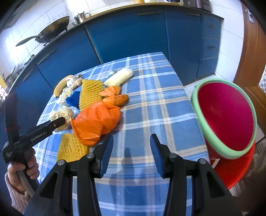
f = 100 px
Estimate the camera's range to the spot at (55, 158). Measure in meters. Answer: approximately 0.18 m
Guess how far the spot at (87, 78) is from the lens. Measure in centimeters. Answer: approximately 37 cm
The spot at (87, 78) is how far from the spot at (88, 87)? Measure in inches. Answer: approximately 7 in
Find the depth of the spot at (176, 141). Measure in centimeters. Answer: approximately 15 cm
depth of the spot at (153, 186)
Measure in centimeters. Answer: approximately 12 cm
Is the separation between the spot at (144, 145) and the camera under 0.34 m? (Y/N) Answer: Y
